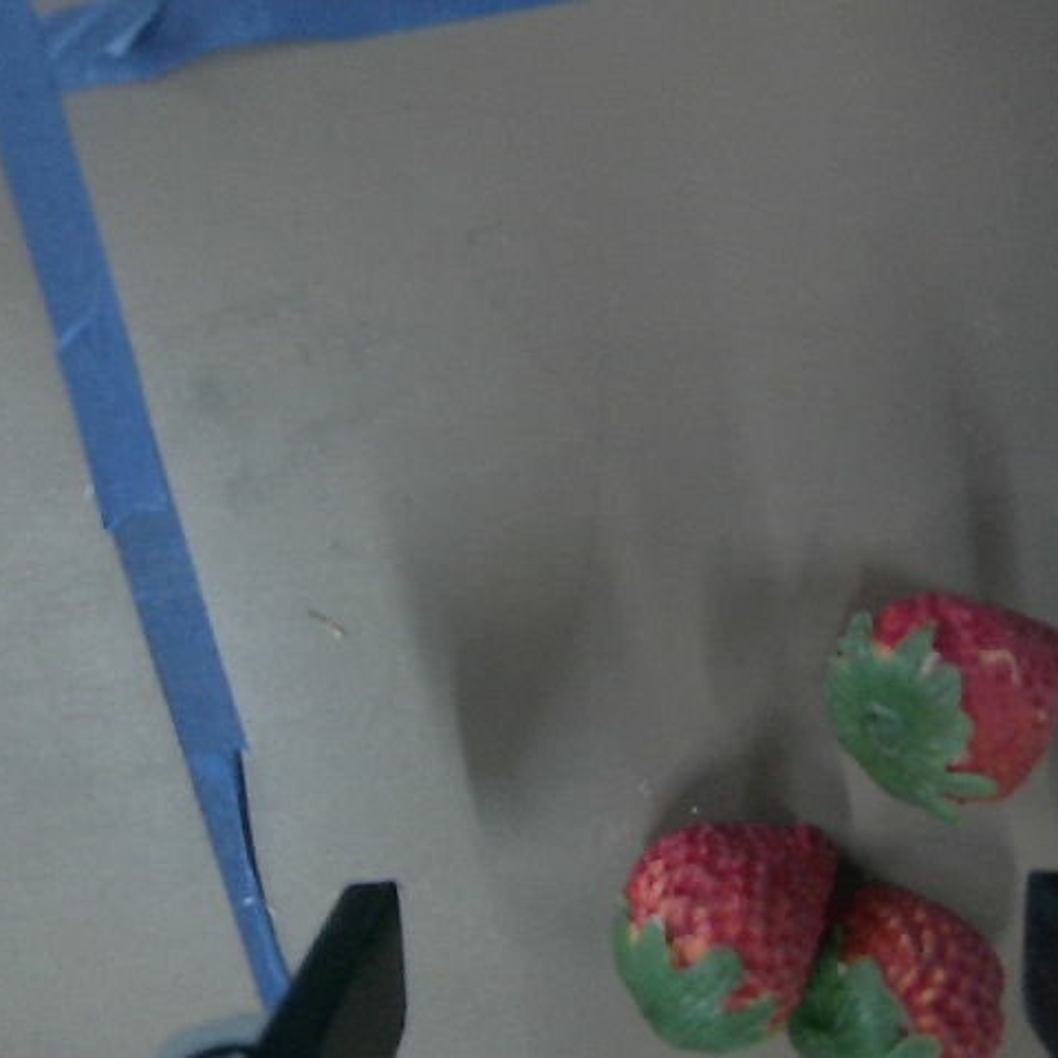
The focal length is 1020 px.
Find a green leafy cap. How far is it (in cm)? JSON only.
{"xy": [893, 695], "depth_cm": 14.2}
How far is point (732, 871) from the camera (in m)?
0.15
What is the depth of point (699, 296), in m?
0.15
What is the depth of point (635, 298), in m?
0.15
